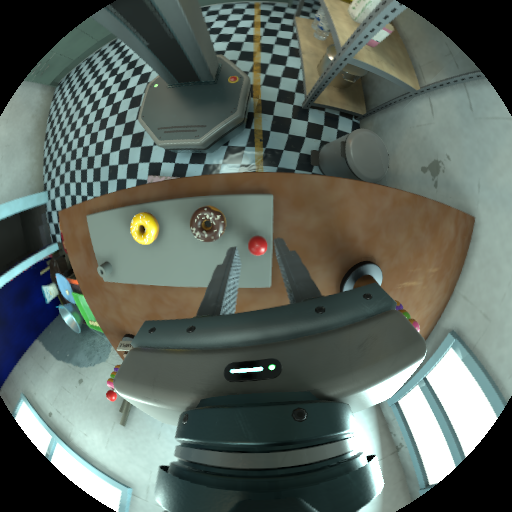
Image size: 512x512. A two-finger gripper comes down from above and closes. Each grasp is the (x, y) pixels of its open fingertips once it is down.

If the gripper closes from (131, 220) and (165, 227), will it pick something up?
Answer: Yes

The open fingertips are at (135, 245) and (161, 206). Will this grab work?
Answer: Yes

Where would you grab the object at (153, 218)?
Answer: [[139, 205], [156, 247]]

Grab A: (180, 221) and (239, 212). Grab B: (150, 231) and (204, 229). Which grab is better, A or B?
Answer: A

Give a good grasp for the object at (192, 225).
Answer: [[192, 203], [226, 241]]

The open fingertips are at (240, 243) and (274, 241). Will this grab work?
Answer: Yes

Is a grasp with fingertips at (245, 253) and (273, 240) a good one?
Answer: Yes

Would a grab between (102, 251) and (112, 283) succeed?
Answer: Yes

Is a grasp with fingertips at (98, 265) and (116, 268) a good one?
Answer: Yes

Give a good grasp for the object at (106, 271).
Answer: [[101, 258], [113, 277]]

